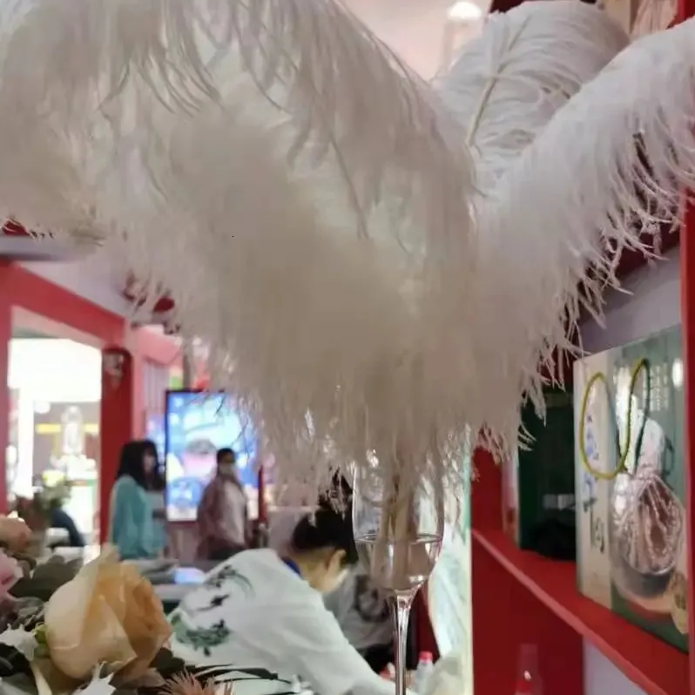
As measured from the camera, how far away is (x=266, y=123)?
54cm

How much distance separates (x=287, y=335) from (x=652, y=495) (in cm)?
42

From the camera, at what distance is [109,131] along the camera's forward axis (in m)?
0.55

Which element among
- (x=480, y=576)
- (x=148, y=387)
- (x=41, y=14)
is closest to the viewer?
(x=41, y=14)

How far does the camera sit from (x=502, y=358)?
0.63m

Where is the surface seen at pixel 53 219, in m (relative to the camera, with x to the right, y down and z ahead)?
(-0.18, -0.08, 0.59)

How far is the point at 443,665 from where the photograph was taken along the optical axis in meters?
2.06

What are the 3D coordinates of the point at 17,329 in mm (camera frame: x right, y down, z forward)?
(-2510, -136, 7481)

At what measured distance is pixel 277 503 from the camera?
900 millimetres

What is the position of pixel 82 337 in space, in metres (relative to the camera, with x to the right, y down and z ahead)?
(-1.74, -0.07, 6.41)

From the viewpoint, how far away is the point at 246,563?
2.08 metres

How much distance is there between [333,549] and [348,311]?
346 cm

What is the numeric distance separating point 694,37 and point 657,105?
0.04 meters

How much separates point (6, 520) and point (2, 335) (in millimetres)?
4137

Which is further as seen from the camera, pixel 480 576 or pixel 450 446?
pixel 480 576

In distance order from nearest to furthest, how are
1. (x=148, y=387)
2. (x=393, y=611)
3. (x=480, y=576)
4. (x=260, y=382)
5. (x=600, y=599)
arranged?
(x=260, y=382) → (x=393, y=611) → (x=600, y=599) → (x=480, y=576) → (x=148, y=387)

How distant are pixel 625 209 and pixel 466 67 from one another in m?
0.27

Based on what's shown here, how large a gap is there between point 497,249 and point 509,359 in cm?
7

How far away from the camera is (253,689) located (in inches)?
61.7

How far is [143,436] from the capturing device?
27.1 feet

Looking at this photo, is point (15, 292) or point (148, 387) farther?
point (148, 387)

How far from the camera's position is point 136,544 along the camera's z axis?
5.39m

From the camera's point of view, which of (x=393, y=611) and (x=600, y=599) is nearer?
(x=393, y=611)
